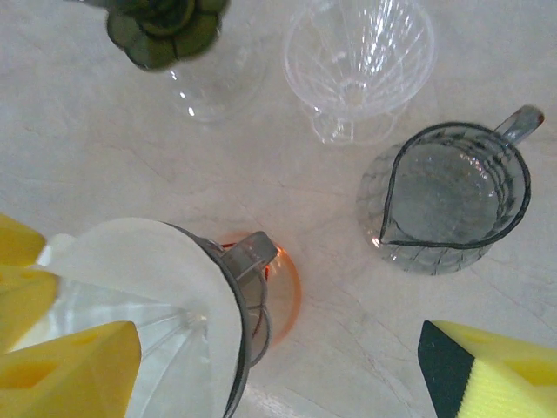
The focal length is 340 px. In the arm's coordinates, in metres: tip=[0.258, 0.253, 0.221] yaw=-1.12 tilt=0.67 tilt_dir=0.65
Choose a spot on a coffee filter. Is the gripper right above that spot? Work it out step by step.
Coffee filter: pixel (140, 256)
Where the gripper would land: (318, 298)
Error right in the image ~ -0.066 m
Error up in the image ~ 0.026 m
Image right, in the arm's axes = (cos(yaw), sin(yaw)) = (cos(-1.12), sin(-1.12)) = (0.436, -0.900)
Image up, in the arm's axes = (-sin(yaw), cos(yaw)) = (0.900, 0.436)
Move = error right * image right + error up * image up = -0.066 * (0.436, -0.900) + 0.026 * (0.900, 0.436) = (-0.005, 0.071) m
Target = tip + move = (0.258, 0.253) + (-0.005, 0.071) = (0.253, 0.324) m
Distance to move = sqrt((-0.005)**2 + 0.071**2) = 0.071 m
Lined up (within 0.02 m)? 0.071 >= 0.02, so no
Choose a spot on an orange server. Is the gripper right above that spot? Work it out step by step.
Orange server: pixel (286, 292)
Where the gripper would land: (318, 298)
Error right in the image ~ -0.026 m
Error up in the image ~ 0.005 m
Image right, in the arm's axes = (cos(yaw), sin(yaw)) = (cos(-1.12), sin(-1.12)) = (0.436, -0.900)
Image up, in the arm's axes = (-sin(yaw), cos(yaw)) = (0.900, 0.436)
Move = error right * image right + error up * image up = -0.026 * (0.436, -0.900) + 0.005 * (0.900, 0.436) = (-0.007, 0.026) m
Target = tip + move = (0.258, 0.253) + (-0.007, 0.026) = (0.251, 0.279) m
Distance to move = sqrt((-0.007)**2 + 0.026**2) = 0.027 m
Lined up (within 0.02 m)? 0.027 >= 0.02, so no
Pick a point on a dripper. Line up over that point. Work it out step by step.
Dripper: pixel (248, 254)
Where the gripper would land: (318, 298)
Error right in the image ~ -0.022 m
Error up in the image ~ 0.027 m
Image right, in the arm's axes = (cos(yaw), sin(yaw)) = (cos(-1.12), sin(-1.12)) = (0.436, -0.900)
Image up, in the arm's axes = (-sin(yaw), cos(yaw)) = (0.900, 0.436)
Move = error right * image right + error up * image up = -0.022 * (0.436, -0.900) + 0.027 * (0.900, 0.436) = (0.015, 0.032) m
Target = tip + move = (0.258, 0.253) + (0.015, 0.032) = (0.273, 0.285) m
Distance to move = sqrt(0.015**2 + 0.032**2) = 0.035 m
Lined up to begin with (within 0.02 m)? 0.035 >= 0.02, so no
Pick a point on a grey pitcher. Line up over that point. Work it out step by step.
Grey pitcher: pixel (452, 196)
Where the gripper would land: (318, 298)
Error right in the image ~ 0.115 m
Error up in the image ~ 0.082 m
Image right, in the arm's axes = (cos(yaw), sin(yaw)) = (cos(-1.12), sin(-1.12)) = (0.436, -0.900)
Image up, in the arm's axes = (-sin(yaw), cos(yaw)) = (0.900, 0.436)
Move = error right * image right + error up * image up = 0.115 * (0.436, -0.900) + 0.082 * (0.900, 0.436) = (0.124, -0.068) m
Target = tip + move = (0.258, 0.253) + (0.124, -0.068) = (0.382, 0.185) m
Distance to move = sqrt(0.124**2 + (-0.068)**2) = 0.141 m
Lined up to begin with (within 0.02 m)? 0.141 >= 0.02, so no
